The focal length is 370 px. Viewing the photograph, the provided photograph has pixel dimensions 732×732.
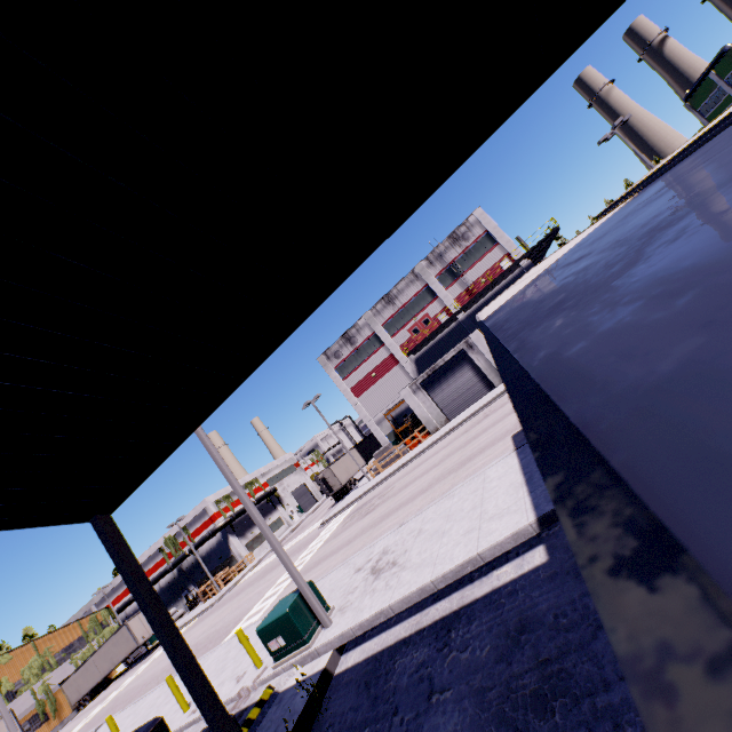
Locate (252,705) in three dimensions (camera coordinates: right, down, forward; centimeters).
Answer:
(-283, 842, 909)

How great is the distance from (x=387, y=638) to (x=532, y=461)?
5665mm

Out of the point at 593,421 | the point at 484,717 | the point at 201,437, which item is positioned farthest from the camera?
the point at 201,437

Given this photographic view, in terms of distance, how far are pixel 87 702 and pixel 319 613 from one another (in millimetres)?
53612

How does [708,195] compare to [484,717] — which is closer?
[708,195]

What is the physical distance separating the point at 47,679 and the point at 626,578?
216ft

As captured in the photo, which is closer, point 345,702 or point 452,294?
point 345,702

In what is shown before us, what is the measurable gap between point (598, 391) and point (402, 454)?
3484 centimetres

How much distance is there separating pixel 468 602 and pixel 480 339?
25991 millimetres

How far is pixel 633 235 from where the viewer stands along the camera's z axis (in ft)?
5.37

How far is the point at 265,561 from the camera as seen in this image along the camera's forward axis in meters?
40.7

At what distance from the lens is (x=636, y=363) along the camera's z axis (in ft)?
1.63

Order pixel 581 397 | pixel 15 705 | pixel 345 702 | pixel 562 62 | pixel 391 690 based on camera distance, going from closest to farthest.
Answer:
pixel 581 397, pixel 562 62, pixel 391 690, pixel 345 702, pixel 15 705

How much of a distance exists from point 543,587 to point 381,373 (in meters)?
36.8

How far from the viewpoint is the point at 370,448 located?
168 feet

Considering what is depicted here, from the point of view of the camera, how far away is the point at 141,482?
712 centimetres

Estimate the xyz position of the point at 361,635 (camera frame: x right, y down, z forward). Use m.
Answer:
(-0.10, 6.70, 9.10)

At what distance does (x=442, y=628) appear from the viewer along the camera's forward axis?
23.5ft

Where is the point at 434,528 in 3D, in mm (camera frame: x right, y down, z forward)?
(1993, 4773, 10719)

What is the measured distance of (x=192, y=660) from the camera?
22.7ft

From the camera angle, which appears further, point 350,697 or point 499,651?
point 350,697

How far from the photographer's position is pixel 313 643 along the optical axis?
939 cm

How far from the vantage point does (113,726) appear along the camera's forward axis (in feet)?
42.9
